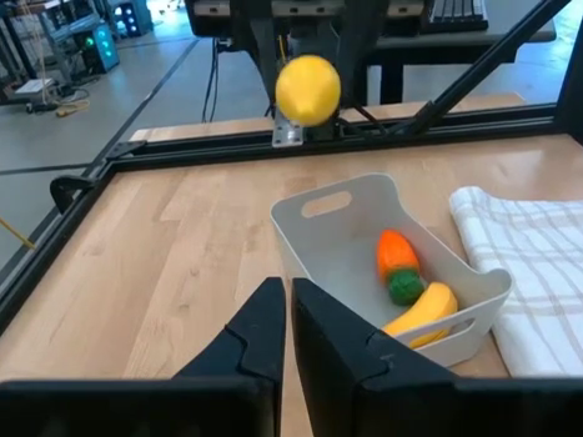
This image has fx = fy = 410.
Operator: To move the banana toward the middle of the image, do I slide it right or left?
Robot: left
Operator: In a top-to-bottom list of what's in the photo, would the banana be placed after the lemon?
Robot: yes
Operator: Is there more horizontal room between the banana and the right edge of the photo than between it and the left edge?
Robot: no
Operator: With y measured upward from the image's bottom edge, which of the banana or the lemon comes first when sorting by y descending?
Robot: the lemon
